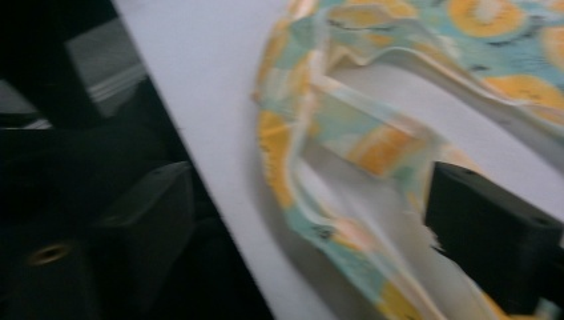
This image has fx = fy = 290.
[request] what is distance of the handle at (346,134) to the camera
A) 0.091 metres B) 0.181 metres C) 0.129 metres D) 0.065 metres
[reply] C) 0.129 metres
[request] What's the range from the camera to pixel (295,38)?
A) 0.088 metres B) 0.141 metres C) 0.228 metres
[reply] B) 0.141 metres
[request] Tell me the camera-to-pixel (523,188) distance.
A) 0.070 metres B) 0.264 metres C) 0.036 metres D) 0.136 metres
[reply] D) 0.136 metres
